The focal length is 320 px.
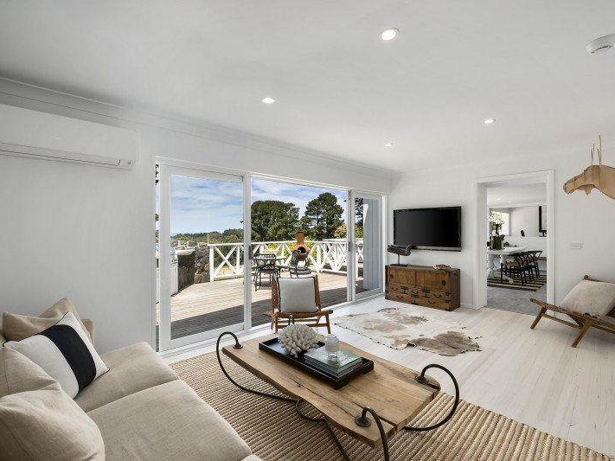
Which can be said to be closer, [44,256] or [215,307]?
[44,256]

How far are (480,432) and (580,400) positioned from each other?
105cm

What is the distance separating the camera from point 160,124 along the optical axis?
3.10m

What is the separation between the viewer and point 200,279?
3.70m

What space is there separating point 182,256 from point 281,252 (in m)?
4.74

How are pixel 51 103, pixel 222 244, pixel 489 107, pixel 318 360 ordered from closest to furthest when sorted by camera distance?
pixel 318 360
pixel 51 103
pixel 489 107
pixel 222 244

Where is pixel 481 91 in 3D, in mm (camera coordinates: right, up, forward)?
(1420, 1142, 2653)

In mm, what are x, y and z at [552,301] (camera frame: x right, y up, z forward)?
(3410, -990, 4565)

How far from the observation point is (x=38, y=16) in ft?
5.33

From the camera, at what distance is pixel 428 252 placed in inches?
233

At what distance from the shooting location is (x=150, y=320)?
3.02m

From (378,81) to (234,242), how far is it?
7.99 ft

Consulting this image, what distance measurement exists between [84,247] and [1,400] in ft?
6.57

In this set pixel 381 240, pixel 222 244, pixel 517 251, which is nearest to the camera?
pixel 222 244

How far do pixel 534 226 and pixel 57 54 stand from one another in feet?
44.7

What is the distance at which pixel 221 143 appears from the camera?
11.8 ft

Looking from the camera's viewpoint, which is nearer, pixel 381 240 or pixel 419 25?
pixel 419 25

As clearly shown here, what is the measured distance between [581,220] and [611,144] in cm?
98

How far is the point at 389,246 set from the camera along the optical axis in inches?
244

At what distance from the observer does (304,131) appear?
3.63 m

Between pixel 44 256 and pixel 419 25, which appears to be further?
pixel 44 256

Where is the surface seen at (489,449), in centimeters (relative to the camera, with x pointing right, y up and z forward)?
(110, -133, 197)

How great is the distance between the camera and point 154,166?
3089 mm
